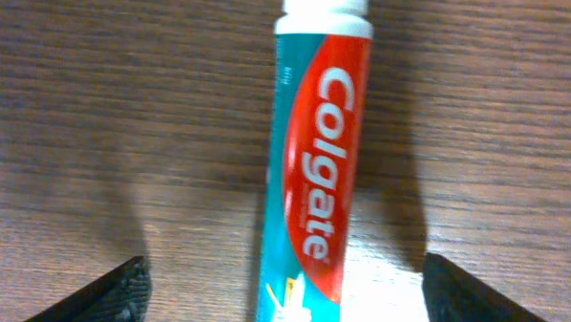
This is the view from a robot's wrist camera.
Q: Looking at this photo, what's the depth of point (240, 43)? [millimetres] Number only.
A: 86
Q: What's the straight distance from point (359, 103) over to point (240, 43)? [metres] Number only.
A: 0.04
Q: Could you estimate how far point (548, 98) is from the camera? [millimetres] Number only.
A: 90
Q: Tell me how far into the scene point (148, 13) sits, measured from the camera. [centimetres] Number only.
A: 8
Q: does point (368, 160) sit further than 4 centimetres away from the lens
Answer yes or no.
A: Yes
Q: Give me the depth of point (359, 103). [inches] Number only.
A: 3
